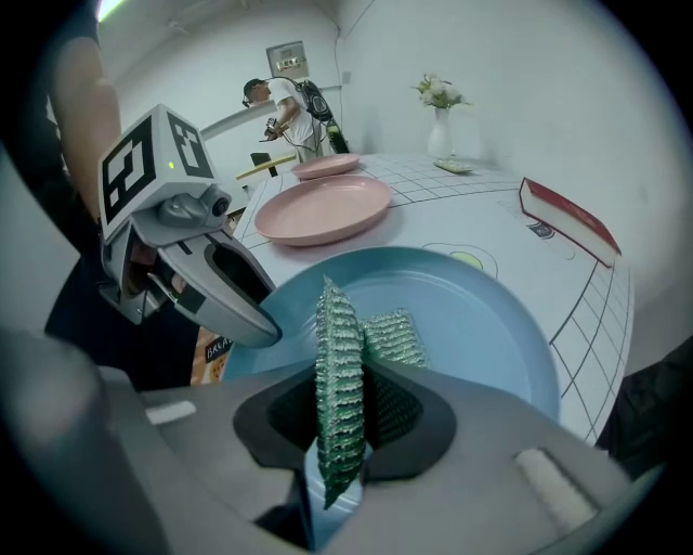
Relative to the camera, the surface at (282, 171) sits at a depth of 209.5 centimeters.
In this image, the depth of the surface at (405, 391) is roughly 6.1 centimeters.
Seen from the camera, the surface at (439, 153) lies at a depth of 49.2 centimeters.
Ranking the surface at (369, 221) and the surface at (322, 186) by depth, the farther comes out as the surface at (322, 186).
